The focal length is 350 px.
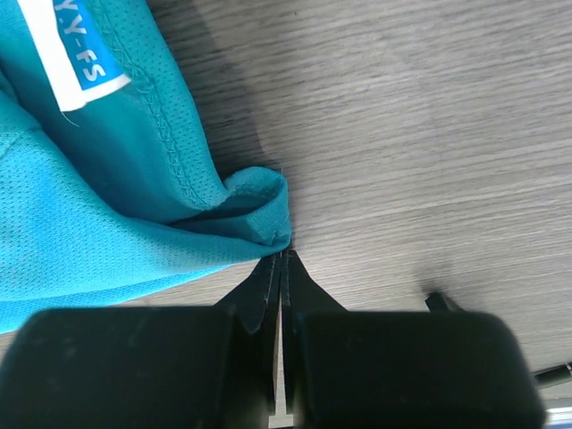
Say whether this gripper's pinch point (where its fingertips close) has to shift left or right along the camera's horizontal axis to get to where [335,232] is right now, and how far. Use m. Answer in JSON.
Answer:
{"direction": "right", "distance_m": 0.023}

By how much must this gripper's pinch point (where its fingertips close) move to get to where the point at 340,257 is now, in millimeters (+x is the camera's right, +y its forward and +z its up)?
(26, 8, -2)

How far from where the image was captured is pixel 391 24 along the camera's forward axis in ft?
0.29

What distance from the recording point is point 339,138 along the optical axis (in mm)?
112

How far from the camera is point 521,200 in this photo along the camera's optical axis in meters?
0.14

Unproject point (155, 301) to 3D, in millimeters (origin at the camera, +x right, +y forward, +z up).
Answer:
(-66, 175, -44)

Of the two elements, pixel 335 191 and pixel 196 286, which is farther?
pixel 196 286

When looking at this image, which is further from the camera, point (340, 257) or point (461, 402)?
point (340, 257)

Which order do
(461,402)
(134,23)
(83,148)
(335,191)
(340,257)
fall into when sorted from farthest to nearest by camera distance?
(340,257) > (335,191) > (83,148) > (134,23) > (461,402)

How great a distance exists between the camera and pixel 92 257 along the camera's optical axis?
10.2 centimetres

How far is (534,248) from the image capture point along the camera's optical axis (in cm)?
15.8

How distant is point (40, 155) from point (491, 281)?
0.639 ft

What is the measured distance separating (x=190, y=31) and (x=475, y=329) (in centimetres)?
9.0

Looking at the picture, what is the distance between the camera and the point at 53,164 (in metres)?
0.09

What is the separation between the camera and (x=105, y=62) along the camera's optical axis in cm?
8.3

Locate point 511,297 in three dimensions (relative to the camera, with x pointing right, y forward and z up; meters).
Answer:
(0.122, 0.188, -0.045)

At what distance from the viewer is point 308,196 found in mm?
129

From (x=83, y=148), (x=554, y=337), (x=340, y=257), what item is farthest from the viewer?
(x=554, y=337)

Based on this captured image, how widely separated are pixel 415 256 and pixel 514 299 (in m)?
0.08

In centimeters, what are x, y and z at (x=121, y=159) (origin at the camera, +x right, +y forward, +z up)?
(-4.9, 10.3, 1.6)

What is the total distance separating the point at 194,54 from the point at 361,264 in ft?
0.37

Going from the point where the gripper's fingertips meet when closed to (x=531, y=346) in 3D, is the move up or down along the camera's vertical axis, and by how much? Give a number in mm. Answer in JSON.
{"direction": "down", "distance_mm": 72}

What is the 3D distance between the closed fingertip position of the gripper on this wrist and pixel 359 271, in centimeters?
4.1

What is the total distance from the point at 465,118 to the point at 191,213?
0.302 ft

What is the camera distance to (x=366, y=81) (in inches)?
3.91

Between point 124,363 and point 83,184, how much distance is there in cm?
7.9

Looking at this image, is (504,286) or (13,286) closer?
(13,286)
